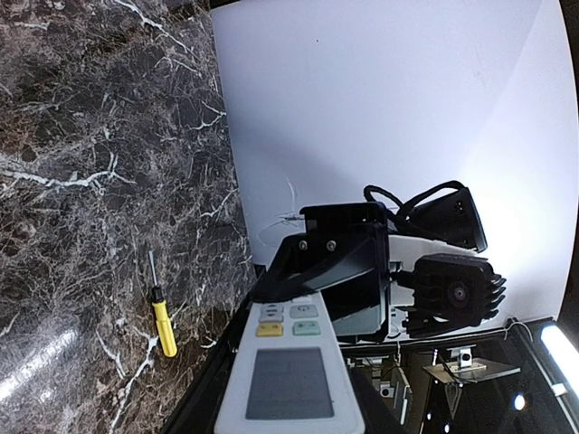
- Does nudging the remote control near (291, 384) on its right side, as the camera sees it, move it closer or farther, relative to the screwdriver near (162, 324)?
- Closer
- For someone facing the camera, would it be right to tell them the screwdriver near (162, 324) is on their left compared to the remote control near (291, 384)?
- No
